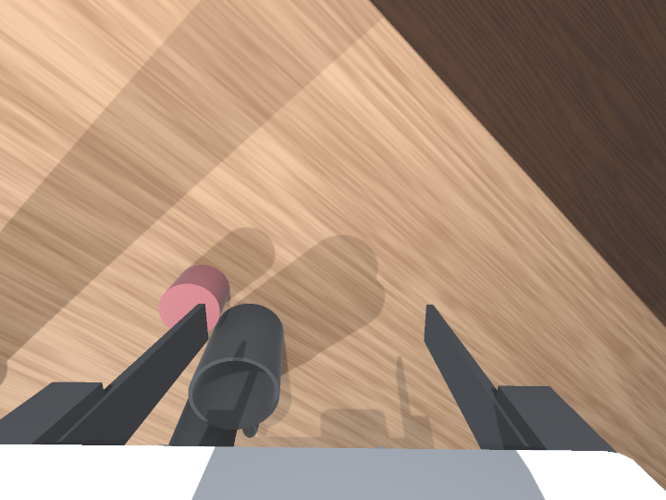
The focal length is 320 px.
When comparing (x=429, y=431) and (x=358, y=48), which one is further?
(x=429, y=431)

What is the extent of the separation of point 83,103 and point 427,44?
44.85 inches

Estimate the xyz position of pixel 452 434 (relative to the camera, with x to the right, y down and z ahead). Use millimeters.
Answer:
(152, 234, 403)

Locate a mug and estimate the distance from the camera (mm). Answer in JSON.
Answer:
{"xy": [240, 381], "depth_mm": 303}

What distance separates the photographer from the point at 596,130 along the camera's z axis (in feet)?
4.066

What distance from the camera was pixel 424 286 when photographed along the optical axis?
33.2cm

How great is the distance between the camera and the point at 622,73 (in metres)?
1.183

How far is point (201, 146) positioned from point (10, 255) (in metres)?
0.193

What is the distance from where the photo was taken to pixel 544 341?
37.3cm

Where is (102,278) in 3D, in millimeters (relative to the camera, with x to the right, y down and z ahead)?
(-211, 26, 292)

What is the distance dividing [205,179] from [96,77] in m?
0.105

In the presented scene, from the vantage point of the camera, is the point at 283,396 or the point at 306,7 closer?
the point at 306,7

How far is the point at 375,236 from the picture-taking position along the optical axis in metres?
0.309

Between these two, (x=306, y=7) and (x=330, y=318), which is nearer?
(x=306, y=7)

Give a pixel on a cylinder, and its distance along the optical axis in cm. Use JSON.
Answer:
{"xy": [193, 293], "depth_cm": 26.0}

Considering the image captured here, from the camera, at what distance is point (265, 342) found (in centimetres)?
26.8

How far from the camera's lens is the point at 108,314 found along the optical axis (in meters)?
0.303

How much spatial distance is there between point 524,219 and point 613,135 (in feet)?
4.497

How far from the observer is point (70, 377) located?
319mm
